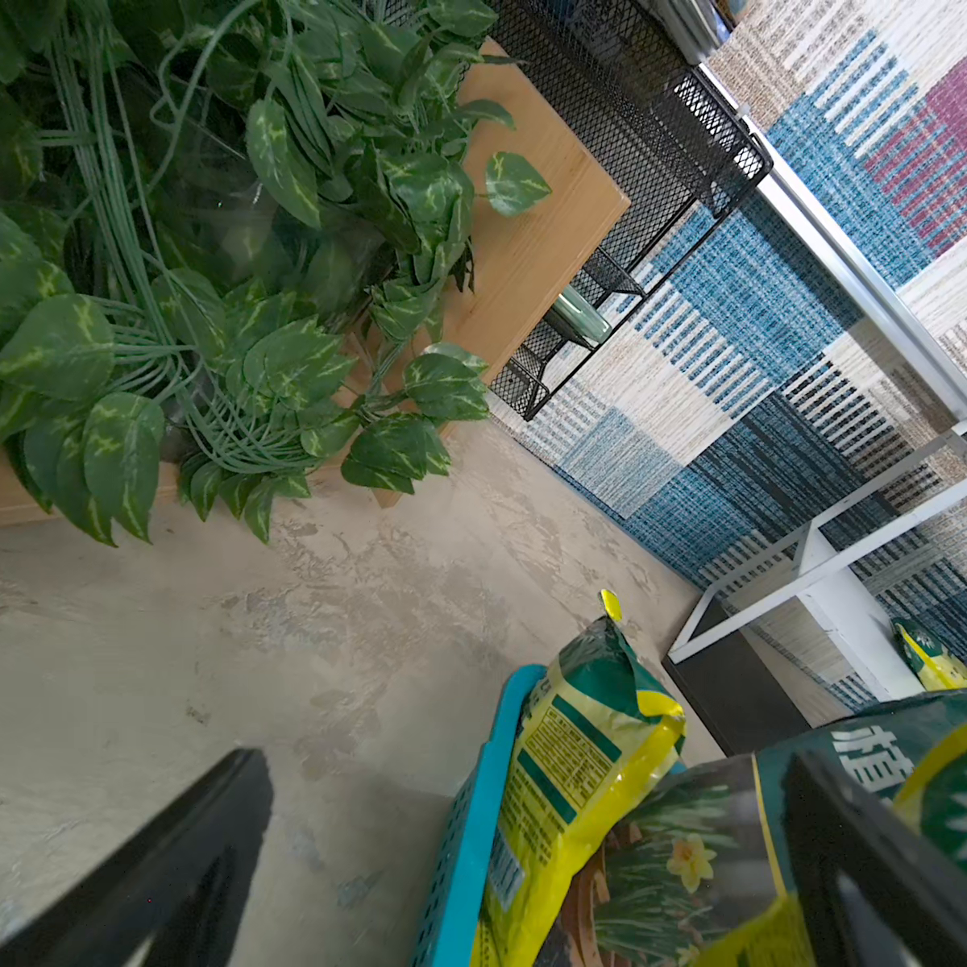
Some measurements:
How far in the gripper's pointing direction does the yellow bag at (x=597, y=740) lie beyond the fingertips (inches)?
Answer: Measured along the approach axis, the fingertips are short of the yellow bag at (x=597, y=740) by 4.4 inches.
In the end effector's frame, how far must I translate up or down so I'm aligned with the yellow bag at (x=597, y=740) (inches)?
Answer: The up/down move of the end effector in its own frame that lines it up with the yellow bag at (x=597, y=740) is 5.3 inches down.
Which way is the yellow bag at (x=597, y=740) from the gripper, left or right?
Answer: To line up with the yellow bag at (x=597, y=740), the gripper must shift right.
